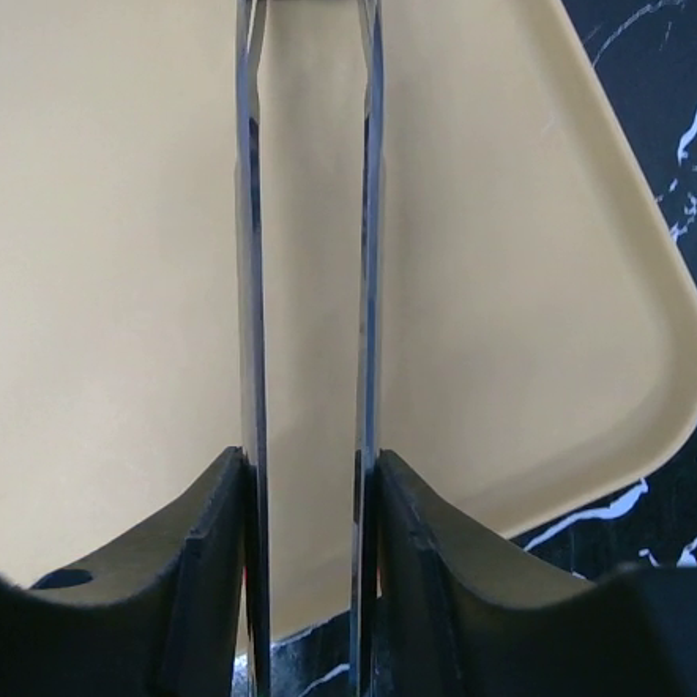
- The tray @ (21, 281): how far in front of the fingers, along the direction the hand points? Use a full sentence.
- In the pointing direction, the distance still to close between the jaws and the tray @ (21, 281) is 5.3 cm.
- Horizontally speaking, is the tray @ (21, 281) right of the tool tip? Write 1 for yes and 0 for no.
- 0
